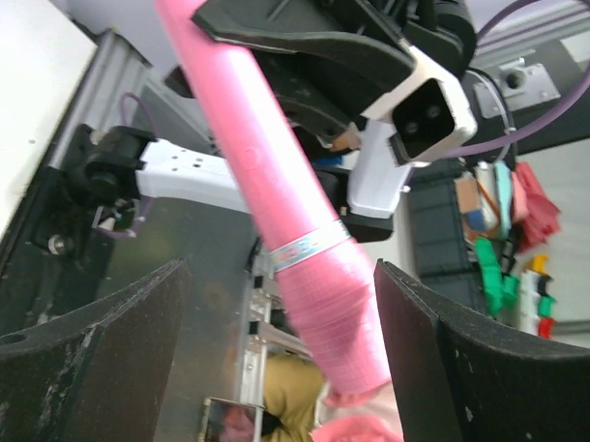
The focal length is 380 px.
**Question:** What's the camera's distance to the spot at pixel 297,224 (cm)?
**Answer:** 15.7 centimeters

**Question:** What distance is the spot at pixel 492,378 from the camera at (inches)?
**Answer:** 2.4 inches

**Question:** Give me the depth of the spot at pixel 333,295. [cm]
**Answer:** 15.2 centimeters

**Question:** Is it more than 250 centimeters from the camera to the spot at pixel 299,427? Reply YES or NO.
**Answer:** NO

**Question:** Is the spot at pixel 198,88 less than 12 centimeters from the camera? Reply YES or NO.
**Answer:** NO

